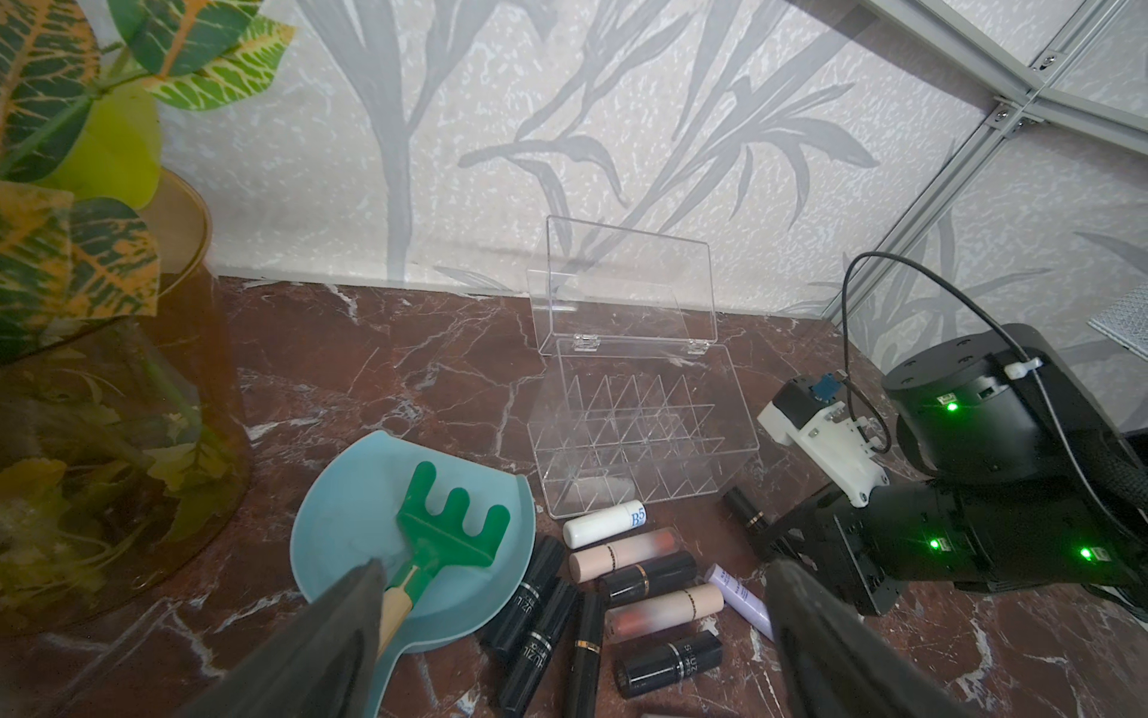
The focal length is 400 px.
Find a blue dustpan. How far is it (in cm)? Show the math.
Position in the image: (344, 529)
Endpoints: (332, 461), (474, 631)
Size in pixels = sqrt((474 - 332)**2 + (631 - 461)**2) = 222 px
Real size ~ 14.2 cm
Depth = focal length * real size / size in pixels = 400 * 14.2 / 222 = 25.6 cm
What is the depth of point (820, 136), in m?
0.549
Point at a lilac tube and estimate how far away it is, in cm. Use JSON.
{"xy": [747, 604], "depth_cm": 30.5}
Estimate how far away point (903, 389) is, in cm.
22.7
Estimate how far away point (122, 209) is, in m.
0.130
